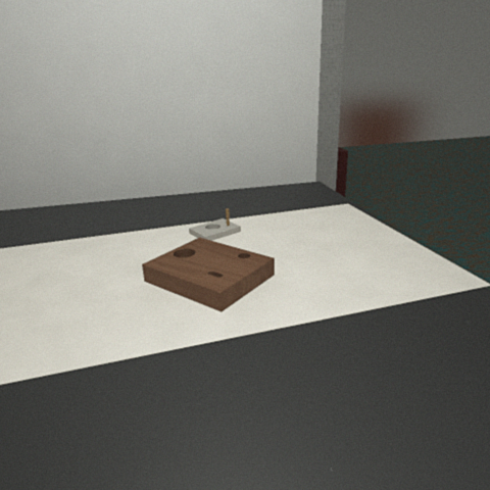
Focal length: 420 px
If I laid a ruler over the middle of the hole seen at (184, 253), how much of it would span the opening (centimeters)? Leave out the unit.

3.3

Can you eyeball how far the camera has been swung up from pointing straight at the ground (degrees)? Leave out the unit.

67

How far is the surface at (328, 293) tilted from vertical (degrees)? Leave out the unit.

90

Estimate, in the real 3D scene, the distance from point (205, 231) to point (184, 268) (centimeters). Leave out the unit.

18.4

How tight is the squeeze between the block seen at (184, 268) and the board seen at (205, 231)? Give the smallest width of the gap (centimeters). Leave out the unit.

4.3

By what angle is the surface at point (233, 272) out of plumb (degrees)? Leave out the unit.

90

